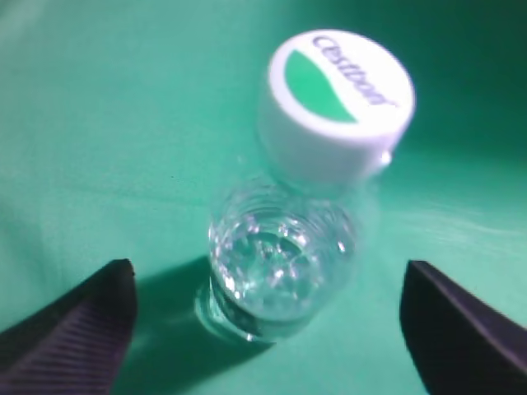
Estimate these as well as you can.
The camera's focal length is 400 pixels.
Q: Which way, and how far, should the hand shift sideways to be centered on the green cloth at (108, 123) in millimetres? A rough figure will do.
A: Left by 110 millimetres.
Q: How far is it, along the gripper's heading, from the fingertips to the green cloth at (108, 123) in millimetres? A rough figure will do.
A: About 171 millimetres.
